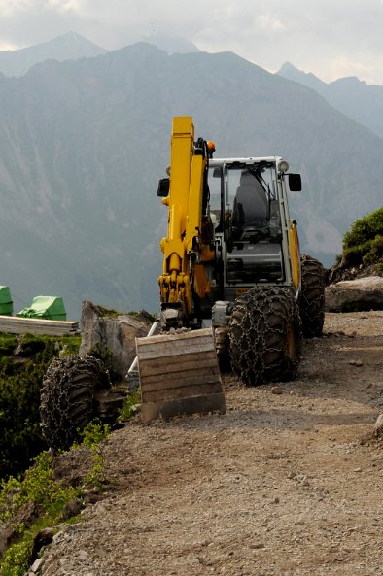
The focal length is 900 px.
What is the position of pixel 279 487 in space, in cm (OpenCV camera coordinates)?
(71, 162, 735)

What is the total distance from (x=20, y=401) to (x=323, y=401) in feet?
38.9

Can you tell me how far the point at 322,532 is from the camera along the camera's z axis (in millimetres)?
6090

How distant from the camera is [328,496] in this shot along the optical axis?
6977 millimetres

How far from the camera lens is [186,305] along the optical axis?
12.4m

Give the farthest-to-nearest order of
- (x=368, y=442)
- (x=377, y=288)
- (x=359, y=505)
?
(x=377, y=288) → (x=368, y=442) → (x=359, y=505)

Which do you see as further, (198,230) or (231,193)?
(231,193)

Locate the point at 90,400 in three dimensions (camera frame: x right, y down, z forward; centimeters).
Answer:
(-135, 151, 1212)

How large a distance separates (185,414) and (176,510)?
11.2 ft

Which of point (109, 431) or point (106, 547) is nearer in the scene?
point (106, 547)

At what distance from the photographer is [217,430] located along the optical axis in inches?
379

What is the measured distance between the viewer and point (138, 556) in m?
6.16

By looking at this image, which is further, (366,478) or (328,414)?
(328,414)

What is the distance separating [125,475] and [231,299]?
266 inches

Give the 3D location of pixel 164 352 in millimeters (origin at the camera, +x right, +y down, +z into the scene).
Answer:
(-316, 757, 10647)

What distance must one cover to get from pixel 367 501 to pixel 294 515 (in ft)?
2.00

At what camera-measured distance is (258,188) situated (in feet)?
49.1

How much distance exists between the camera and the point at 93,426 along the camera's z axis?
424 inches

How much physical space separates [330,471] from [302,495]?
789mm

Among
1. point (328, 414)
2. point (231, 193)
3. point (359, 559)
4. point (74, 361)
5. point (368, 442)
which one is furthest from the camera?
point (231, 193)

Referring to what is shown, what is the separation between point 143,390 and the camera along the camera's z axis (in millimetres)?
10516

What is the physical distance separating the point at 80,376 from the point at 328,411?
3560mm

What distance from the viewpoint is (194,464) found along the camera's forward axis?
8.36 meters
